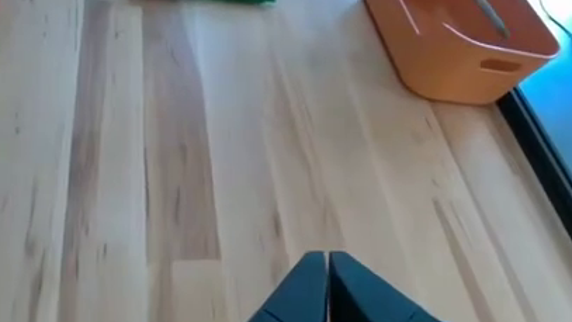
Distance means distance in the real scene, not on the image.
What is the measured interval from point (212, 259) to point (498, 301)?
211 millimetres

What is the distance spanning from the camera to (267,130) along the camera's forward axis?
0.35 meters

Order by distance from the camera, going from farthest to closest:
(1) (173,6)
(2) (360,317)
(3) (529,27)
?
1. (3) (529,27)
2. (1) (173,6)
3. (2) (360,317)

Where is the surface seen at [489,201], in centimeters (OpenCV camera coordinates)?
(17.5, 3.5, 38.9)

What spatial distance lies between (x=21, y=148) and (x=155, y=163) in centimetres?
7.7

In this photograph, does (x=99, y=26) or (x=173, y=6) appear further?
(x=173, y=6)

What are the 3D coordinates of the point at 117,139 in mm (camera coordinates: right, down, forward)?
(-110, -13, 298)

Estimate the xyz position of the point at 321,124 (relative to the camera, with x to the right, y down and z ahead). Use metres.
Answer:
(0.029, -0.029, 0.375)

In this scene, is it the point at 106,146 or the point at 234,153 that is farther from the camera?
the point at 234,153

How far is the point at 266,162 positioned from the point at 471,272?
17.3 centimetres

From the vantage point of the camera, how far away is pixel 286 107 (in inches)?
14.65

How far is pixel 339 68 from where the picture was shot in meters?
0.43

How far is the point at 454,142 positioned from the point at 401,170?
81mm

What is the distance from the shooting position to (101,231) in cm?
25.7

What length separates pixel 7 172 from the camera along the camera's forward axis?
25.9cm

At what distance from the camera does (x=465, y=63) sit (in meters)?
0.41

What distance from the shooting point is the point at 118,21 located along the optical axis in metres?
0.36

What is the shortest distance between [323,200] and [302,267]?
23.5 centimetres

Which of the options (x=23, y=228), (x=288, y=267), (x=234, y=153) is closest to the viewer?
(x=23, y=228)

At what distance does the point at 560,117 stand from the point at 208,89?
2424 mm

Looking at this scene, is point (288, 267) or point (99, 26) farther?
point (99, 26)

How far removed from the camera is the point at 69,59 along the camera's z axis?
0.33m

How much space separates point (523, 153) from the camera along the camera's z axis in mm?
450
